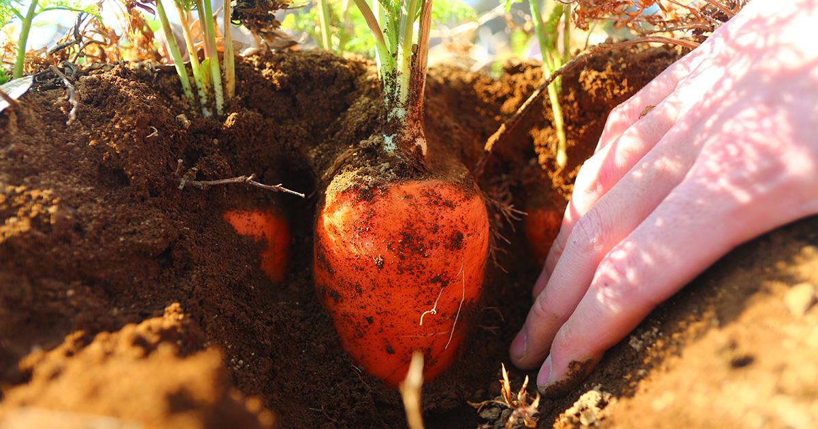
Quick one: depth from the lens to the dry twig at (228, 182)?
Maybe 0.16 metres.
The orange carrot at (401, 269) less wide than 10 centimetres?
yes
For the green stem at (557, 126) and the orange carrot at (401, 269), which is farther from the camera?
I'd go with the green stem.
